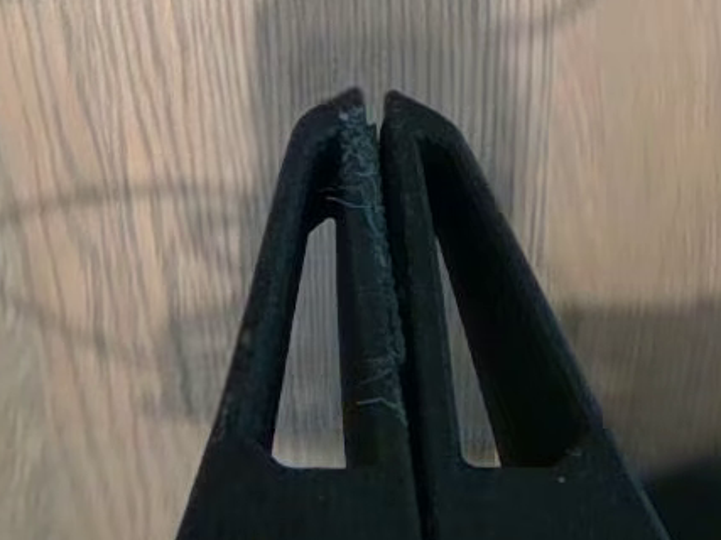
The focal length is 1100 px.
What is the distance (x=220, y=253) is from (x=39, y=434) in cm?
14.7

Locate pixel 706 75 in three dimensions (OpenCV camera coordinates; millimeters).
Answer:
(152, -87, 493)

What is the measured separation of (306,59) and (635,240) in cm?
18.1

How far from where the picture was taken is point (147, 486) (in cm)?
59.7

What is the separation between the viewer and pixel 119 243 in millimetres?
520

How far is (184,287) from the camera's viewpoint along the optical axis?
53.4cm

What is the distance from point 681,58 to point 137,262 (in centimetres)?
26.6

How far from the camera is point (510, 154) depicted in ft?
1.667

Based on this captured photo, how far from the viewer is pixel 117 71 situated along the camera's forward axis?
474mm

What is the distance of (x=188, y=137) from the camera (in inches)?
19.43

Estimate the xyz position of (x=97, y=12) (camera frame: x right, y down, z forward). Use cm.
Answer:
(-11.3, -11.0, 46.0)

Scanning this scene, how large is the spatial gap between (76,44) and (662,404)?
0.345 metres

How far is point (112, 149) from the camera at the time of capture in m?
0.494

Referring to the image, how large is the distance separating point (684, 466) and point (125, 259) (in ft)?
1.032

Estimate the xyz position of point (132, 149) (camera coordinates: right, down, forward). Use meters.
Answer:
(-0.104, -0.055, 0.495)

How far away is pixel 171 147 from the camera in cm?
49.6

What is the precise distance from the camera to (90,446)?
0.581 m

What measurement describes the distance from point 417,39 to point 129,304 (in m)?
0.192
